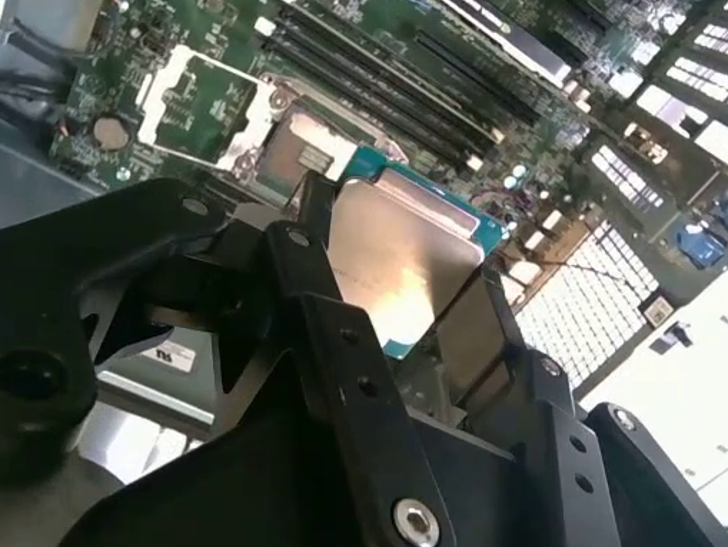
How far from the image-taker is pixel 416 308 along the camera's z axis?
0.153 metres

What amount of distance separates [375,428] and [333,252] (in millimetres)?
77

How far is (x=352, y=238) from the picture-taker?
0.463 ft

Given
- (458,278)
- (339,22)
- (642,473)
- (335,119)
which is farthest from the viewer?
(335,119)

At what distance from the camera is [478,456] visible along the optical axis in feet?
0.281

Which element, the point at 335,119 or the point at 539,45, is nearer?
the point at 539,45

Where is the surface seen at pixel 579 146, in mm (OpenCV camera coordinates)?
(137, -80, 354)

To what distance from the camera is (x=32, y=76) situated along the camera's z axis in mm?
352

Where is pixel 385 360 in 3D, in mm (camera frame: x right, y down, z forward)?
(3, 13, 86)

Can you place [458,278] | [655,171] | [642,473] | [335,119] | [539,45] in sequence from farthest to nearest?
[335,119] > [655,171] > [539,45] > [458,278] > [642,473]

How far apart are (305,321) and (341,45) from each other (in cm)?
27.4

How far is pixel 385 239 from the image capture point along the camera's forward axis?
0.141 metres

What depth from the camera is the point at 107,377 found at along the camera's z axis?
261mm

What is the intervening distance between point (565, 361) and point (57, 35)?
35.2cm

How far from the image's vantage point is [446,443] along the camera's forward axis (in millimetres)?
85

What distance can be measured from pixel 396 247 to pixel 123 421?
0.396m

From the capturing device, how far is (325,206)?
5.18 inches

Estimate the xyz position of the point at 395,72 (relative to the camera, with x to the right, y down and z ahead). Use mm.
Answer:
(19, -118, 330)

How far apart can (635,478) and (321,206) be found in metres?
0.084

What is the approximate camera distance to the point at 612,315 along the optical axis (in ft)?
0.956

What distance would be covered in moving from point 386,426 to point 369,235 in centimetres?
7.4

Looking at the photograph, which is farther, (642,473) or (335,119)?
(335,119)

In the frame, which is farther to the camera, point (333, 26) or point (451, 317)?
point (333, 26)
